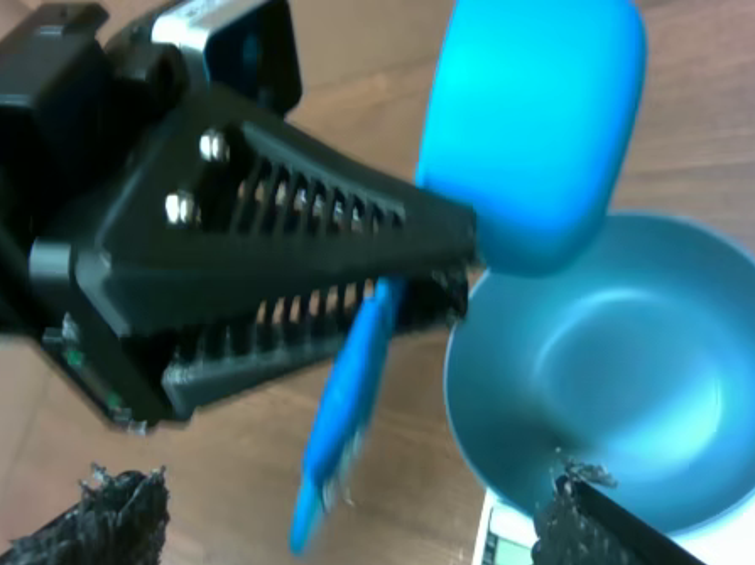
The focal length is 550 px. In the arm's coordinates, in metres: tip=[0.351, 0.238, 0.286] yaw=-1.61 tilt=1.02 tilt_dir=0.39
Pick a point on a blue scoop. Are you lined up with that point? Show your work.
Blue scoop: at (543, 59)
Spot straight below the gripper: (647, 553)
Gap right in the image ≈ 0.041 m (measured parallel to the ground, though from here the point appears left of the landing spot)
Gap up in the image ≈ 0.091 m
Image right, in the arm's axes = (cos(yaw), sin(yaw)) = (cos(-1.61), sin(-1.61)) = (-0.039, -0.999)
Image up, in the arm's axes = (-sin(yaw), cos(yaw)) = (0.999, -0.039)
Move = gap right * image right + gap up * image up = 0.041 * (-0.039, -0.999) + 0.091 * (0.999, -0.039) = (0.089, -0.045) m
Goal = tip + move = (0.351, 0.238) + (0.089, -0.045) = (0.440, 0.193) m
Distance to move = sqrt(0.089^2 + (-0.045)^2) = 0.100 m
Lined up (within 0.02 m)? 0.100 >= 0.02, so no
